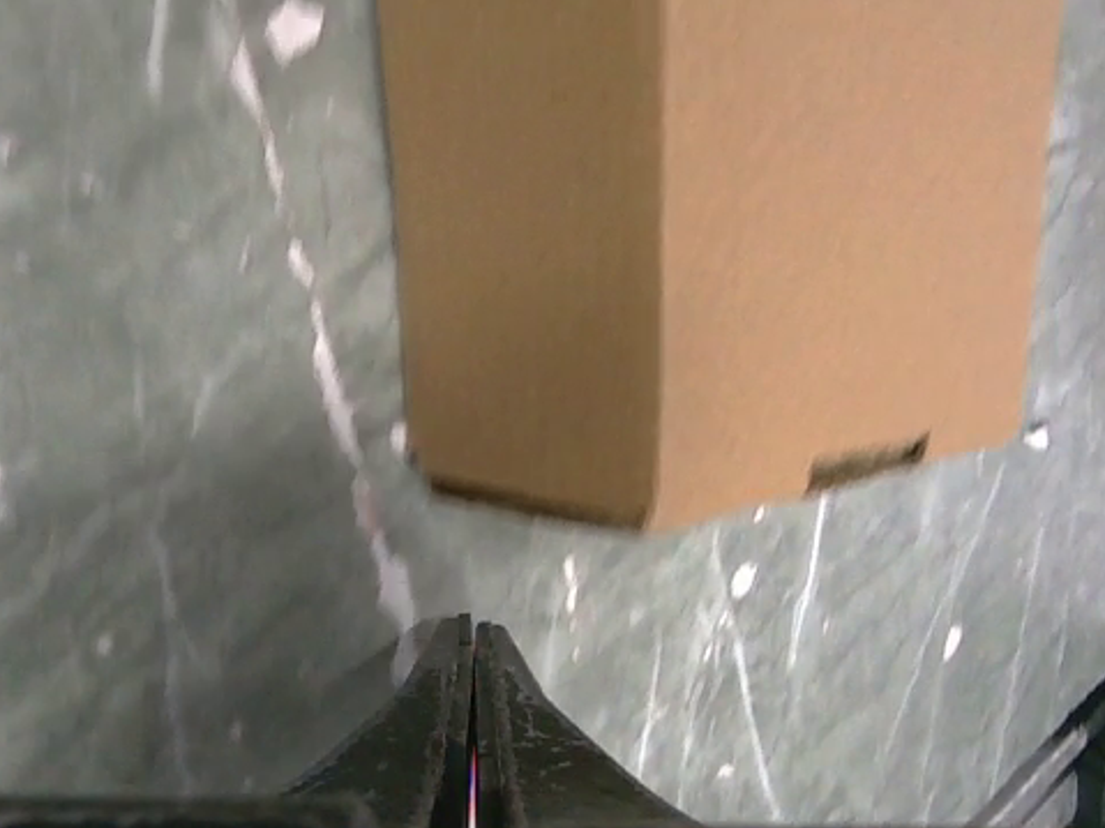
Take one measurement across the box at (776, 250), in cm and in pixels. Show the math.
True size ≈ 10.3 cm
Edge pixels: (397, 250), (1036, 250)
Size in pixels = 1036 − 397 = 639 px
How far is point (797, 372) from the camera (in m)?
0.116
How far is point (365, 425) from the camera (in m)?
0.141
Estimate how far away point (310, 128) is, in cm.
12.8
